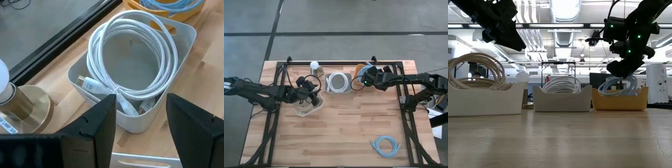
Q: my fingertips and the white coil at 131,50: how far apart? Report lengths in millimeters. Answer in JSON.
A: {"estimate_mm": 290}
